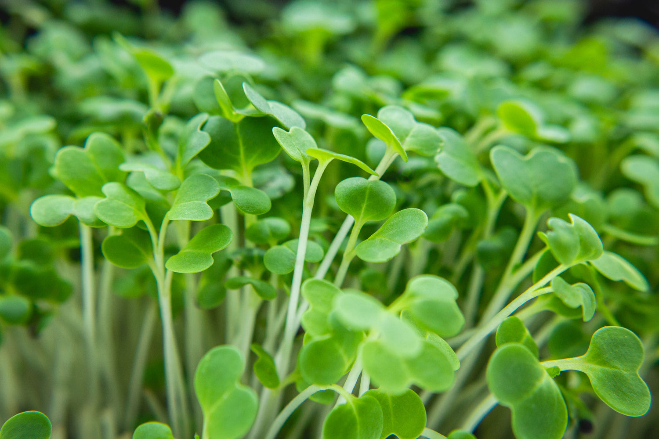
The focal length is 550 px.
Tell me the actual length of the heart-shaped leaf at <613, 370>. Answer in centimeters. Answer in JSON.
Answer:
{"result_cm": 1.1}
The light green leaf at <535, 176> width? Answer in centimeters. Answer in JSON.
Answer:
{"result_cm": 1.2}
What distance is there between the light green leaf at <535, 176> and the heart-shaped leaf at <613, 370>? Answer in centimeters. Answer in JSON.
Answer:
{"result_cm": 2.7}
